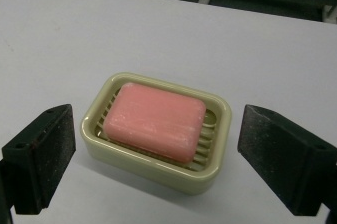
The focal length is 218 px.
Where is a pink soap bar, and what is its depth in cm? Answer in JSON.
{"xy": [154, 121], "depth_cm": 17.3}
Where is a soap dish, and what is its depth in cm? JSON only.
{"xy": [199, 177], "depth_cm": 15.9}
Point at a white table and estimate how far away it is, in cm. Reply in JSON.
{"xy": [2, 49], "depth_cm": 30.7}
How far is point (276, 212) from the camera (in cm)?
17.1
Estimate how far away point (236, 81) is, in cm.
24.6
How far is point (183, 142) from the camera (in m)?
0.163
